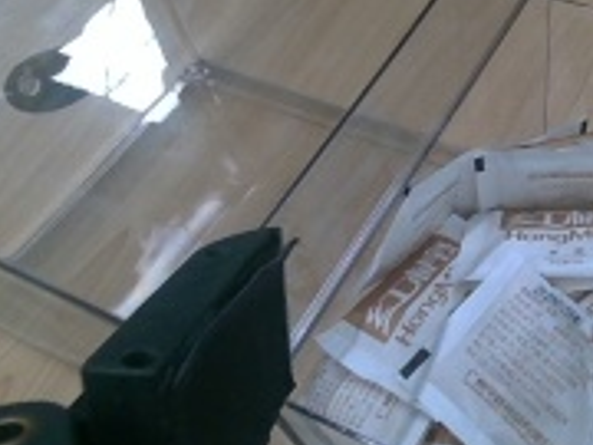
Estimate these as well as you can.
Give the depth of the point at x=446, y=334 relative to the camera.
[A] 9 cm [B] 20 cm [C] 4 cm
B
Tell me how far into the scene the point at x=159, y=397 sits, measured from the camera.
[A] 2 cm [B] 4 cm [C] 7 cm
C
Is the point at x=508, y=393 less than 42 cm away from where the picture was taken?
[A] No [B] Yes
B
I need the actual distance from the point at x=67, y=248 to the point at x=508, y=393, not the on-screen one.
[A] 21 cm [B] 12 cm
A
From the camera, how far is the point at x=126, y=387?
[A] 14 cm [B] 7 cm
B
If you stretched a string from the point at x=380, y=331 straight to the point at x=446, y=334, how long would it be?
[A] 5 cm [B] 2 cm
B
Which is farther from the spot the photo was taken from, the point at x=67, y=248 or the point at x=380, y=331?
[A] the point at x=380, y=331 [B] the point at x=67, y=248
B
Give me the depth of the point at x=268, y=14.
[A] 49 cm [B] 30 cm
B
